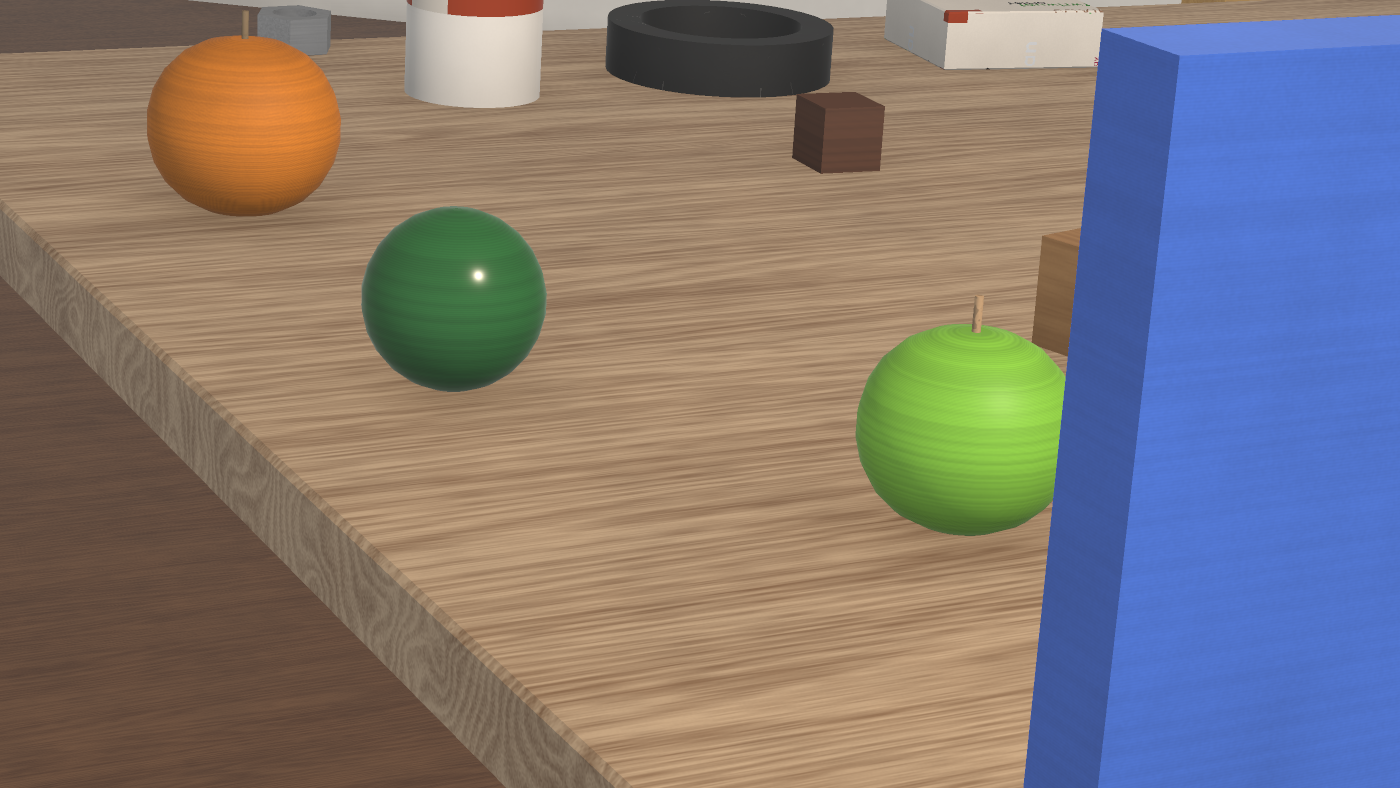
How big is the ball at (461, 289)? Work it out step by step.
Real size ≈ 5.5 cm
Endpoints: (388, 363), (518, 234)
Size in pixels = sqrt((518 - 388)^2 + (363 - 234)^2) = 183 px
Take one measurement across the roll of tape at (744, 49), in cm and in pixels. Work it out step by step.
Real size ≈ 10.3 cm
Endpoints: (607, 40), (831, 56)
Size in pixels = sqrt((831 - 607)^2 + (56 - 40)^2) = 225 px
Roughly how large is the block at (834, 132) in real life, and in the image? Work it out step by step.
Real size ≈ 3.7 cm
Endpoints: (794, 129), (882, 136)
Size in pixels = sqrt((882 - 794)^2 + (136 - 129)^2) = 88 px
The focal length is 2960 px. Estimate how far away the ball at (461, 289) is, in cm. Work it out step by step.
Distance from the camera = focal length * real size / size in pixels = 2960 * 5.5 / 183 = 89.0 cm
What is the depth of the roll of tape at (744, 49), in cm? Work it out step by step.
Distance from the camera = focal length * real size / size in pixels = 2960 * 10.3 / 225 = 135.5 cm
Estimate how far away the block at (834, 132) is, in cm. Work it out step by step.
Distance from the camera = focal length * real size / size in pixels = 2960 * 3.7 / 88 = 124.5 cm
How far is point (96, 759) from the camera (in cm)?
211.0
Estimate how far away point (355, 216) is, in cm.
110.1
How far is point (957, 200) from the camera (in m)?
1.179
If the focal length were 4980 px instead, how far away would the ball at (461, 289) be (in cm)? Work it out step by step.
Distance from the camera = focal length * real size / size in pixels = 4980 * 5.5 / 183 = 149.7 cm
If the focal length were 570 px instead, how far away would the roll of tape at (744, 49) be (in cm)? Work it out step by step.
Distance from the camera = focal length * real size / size in pixels = 570 * 10.3 / 225 = 26.1 cm
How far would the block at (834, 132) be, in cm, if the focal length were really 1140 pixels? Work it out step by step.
Distance from the camera = focal length * real size / size in pixels = 1140 * 3.7 / 88 = 47.9 cm
